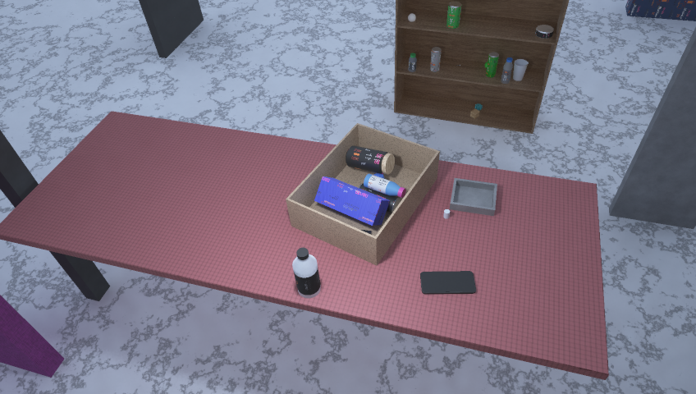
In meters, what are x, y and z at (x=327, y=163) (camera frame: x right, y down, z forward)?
(-0.066, -0.105, 1.581)

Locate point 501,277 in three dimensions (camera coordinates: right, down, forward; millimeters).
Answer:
(420, 218, 1371)

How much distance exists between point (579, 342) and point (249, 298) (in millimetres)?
1424

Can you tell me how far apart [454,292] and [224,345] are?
1146 mm

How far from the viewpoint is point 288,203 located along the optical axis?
145.8 cm

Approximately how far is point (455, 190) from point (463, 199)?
45 mm

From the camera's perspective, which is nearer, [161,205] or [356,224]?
[356,224]

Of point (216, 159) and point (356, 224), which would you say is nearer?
point (356, 224)

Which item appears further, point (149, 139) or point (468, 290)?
point (149, 139)

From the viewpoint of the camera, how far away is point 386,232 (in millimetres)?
1393

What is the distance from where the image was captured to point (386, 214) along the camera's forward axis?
5.072 ft

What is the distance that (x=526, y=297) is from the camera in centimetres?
132.3

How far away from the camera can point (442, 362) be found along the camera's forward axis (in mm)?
1981

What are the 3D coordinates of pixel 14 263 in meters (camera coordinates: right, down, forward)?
(-1.620, 0.325, 2.440)

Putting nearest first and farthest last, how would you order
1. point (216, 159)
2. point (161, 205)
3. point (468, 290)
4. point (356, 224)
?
1. point (468, 290)
2. point (356, 224)
3. point (161, 205)
4. point (216, 159)

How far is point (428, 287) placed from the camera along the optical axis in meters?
1.351

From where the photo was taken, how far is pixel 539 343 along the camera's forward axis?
1.233 metres

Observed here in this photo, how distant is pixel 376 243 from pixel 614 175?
1.863 metres

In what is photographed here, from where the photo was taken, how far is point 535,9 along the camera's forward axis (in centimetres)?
261.2

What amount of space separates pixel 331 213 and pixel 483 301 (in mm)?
526

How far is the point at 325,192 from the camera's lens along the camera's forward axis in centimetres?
151.7

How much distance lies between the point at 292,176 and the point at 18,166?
37.72 inches

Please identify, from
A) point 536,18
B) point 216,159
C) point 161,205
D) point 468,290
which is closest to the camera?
point 468,290
